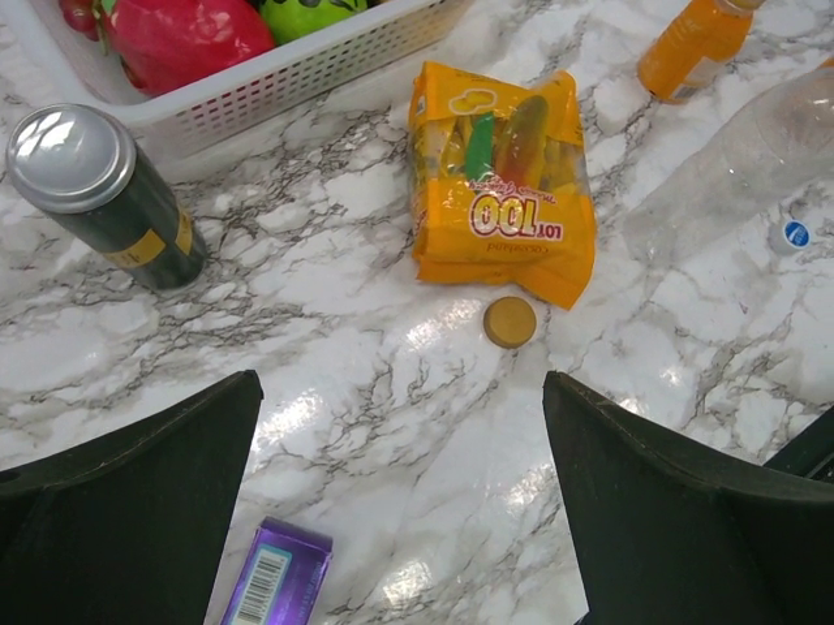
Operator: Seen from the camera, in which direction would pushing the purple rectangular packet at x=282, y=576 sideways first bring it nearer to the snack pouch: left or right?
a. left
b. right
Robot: b
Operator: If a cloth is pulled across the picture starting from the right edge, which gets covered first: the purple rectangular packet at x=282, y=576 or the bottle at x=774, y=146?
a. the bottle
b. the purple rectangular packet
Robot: a
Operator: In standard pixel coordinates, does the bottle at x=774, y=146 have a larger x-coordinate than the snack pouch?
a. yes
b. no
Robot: a
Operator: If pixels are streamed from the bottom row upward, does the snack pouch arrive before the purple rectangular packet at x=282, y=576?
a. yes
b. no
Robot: b
